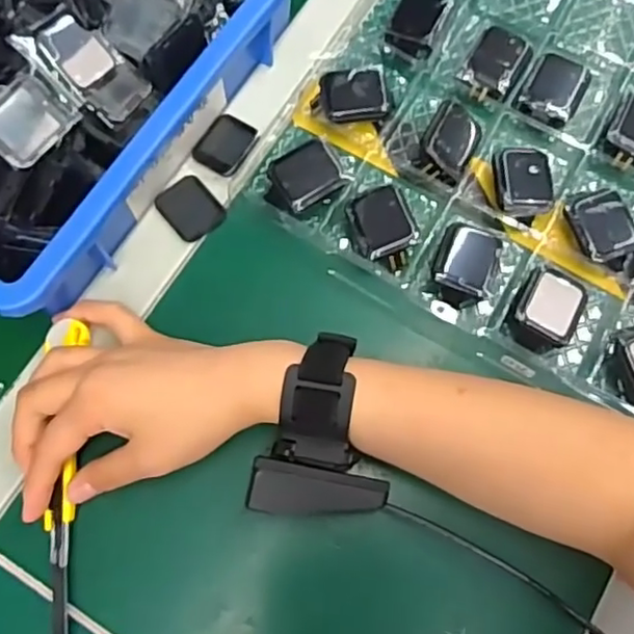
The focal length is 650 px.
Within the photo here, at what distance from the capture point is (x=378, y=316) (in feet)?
1.295

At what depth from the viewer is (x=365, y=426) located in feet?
1.040

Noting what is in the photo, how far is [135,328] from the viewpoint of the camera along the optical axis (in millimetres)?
372

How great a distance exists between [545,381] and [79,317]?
0.885 feet

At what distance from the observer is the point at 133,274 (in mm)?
399

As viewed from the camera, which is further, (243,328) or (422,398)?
(243,328)

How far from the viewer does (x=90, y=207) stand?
1.110 feet

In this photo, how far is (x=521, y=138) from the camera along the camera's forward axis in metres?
0.430

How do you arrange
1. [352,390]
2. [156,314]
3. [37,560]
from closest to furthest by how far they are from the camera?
[352,390]
[37,560]
[156,314]

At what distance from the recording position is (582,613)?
34.1 cm

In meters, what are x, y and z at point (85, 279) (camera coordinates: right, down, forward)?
(-0.140, -0.023, 0.395)

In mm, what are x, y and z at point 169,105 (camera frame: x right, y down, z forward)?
(-81, -116, 358)

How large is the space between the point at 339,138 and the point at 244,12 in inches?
3.64

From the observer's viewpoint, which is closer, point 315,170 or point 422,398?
point 422,398

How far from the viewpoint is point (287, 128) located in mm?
425

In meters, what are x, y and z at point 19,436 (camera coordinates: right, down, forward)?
(-0.158, 0.063, 0.344)

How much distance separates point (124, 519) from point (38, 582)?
5.4cm

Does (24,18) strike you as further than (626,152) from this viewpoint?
No

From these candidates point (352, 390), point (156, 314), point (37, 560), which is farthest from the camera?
point (156, 314)

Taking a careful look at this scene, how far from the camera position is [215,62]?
368mm

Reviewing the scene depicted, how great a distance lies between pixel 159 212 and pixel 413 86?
184 mm

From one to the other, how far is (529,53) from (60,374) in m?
0.352

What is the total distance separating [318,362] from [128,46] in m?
0.205
